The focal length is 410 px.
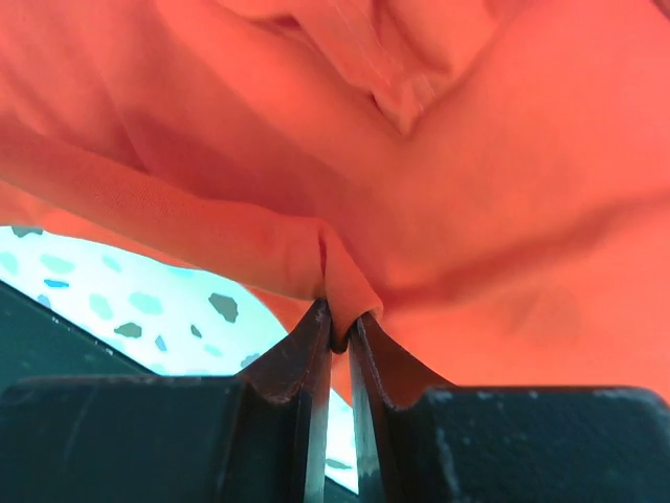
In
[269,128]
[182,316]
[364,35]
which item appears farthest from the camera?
[182,316]

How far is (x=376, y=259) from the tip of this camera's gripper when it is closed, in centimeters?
3.4

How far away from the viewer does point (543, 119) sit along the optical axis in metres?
0.137

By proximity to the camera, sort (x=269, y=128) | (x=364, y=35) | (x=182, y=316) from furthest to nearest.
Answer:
(x=182, y=316)
(x=269, y=128)
(x=364, y=35)

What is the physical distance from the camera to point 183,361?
0.239 meters

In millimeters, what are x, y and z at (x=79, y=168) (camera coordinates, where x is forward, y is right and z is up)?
(142, -92, 31)

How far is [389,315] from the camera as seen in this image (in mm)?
183

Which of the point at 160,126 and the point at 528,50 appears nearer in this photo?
the point at 528,50

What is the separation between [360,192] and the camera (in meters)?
0.162

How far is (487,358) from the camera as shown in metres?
0.194

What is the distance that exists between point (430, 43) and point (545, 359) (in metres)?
0.146

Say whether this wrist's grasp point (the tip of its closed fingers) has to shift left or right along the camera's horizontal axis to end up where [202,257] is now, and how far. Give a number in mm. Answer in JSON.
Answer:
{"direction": "left", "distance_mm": 49}

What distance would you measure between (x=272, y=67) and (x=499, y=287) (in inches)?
4.77

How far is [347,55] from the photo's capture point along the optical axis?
0.410 feet

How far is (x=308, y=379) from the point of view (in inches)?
3.05

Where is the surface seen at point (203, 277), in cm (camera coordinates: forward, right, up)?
(20.2, -6.9, -0.9)

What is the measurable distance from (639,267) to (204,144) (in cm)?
17.6

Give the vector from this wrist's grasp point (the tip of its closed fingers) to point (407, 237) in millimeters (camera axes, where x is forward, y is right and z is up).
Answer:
(18, 28, 26)

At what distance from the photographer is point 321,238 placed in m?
0.151

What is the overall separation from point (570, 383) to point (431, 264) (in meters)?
0.092

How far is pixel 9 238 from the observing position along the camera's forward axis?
0.213 m

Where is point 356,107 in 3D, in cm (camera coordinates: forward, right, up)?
(14.4, 0.5, 5.3)

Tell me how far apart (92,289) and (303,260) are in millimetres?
145

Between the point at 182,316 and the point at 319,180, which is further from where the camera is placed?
the point at 182,316

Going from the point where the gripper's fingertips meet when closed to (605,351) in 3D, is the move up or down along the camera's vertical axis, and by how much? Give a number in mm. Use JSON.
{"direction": "down", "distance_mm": 23}

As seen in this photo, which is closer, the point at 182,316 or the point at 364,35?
the point at 364,35
